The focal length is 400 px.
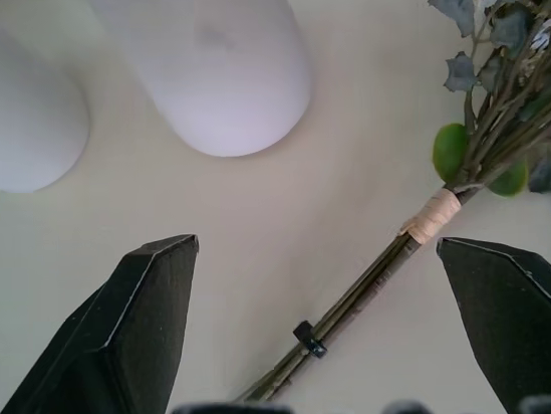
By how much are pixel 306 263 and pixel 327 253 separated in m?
0.01

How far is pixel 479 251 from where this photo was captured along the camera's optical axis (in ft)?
0.27

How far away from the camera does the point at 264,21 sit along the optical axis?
0.501 feet

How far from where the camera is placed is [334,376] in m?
0.16

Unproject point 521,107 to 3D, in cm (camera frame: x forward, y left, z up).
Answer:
(15.7, -9.9, 4.0)

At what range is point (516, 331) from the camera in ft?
0.23

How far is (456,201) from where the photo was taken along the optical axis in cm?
16.0

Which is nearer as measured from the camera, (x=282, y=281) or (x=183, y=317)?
(x=183, y=317)

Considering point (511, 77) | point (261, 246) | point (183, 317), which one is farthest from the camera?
point (261, 246)

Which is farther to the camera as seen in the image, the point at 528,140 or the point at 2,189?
the point at 2,189

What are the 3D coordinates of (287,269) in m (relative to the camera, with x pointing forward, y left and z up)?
(0.185, -0.006, -0.029)

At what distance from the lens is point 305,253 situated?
18.6 cm

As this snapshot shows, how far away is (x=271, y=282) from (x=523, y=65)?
0.458ft

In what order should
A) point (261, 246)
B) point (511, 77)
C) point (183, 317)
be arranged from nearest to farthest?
point (183, 317) → point (511, 77) → point (261, 246)

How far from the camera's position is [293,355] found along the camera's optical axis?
16.8 centimetres

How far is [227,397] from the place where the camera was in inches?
6.74

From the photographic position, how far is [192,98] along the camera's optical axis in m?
0.17

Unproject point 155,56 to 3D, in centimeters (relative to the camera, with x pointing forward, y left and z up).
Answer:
(15.1, 4.6, 5.7)

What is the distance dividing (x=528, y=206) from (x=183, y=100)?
0.522 ft

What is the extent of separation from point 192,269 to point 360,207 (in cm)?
10.6

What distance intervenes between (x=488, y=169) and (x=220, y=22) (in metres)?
0.12

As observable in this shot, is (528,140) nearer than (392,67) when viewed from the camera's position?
Yes

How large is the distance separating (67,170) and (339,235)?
0.16 meters
